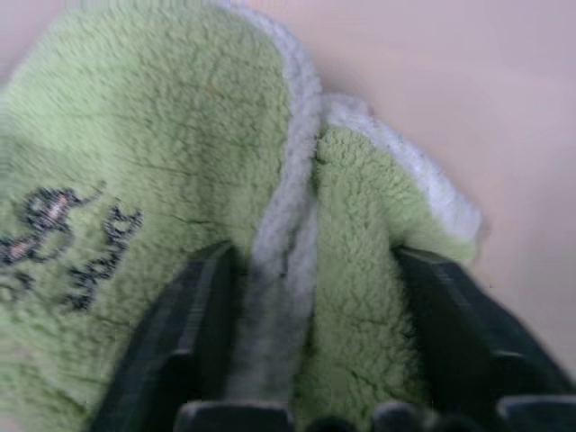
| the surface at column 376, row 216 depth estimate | 3.6 inches |
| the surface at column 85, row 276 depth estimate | 3.4 inches |
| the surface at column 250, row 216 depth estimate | 3.8 inches |
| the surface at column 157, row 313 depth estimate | 2.7 inches |
